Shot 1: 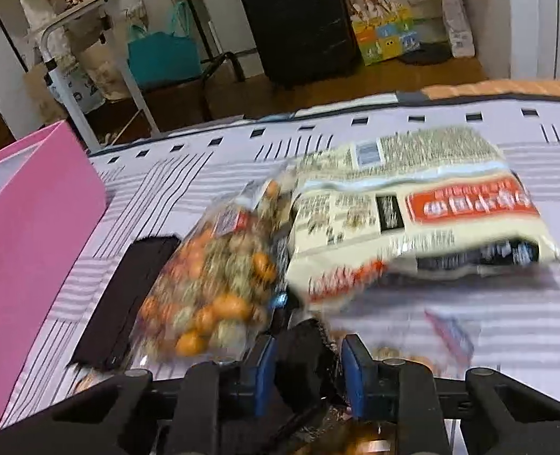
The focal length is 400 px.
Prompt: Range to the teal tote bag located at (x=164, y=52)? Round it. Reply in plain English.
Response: 137 cm or so.

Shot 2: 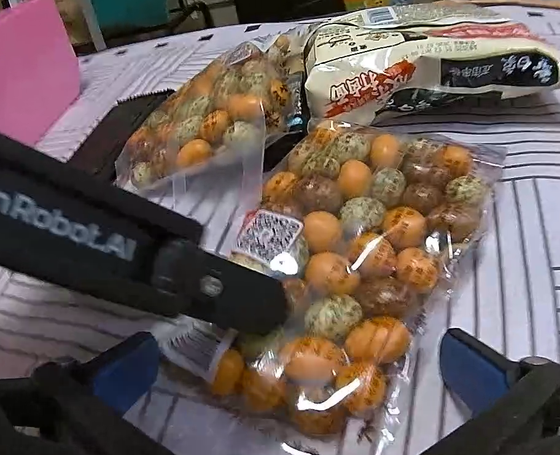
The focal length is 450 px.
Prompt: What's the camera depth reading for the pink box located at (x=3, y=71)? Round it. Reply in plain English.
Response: I'd estimate 30 cm.

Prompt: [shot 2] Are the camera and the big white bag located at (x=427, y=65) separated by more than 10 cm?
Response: Yes

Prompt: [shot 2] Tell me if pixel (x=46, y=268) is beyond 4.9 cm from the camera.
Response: Yes

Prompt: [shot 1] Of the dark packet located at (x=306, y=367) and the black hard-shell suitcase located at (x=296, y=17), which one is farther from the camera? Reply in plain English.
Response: The black hard-shell suitcase is farther.

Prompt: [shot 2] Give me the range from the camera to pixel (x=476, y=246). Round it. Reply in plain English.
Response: 17 cm, roughly.

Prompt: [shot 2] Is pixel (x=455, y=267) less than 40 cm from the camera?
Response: Yes

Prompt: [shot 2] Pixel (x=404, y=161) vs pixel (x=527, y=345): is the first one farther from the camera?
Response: Yes

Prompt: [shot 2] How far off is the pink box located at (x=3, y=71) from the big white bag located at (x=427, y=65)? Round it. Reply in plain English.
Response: 31 cm or so.

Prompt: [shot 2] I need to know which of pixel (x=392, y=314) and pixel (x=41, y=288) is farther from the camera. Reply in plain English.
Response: Probably pixel (x=41, y=288).

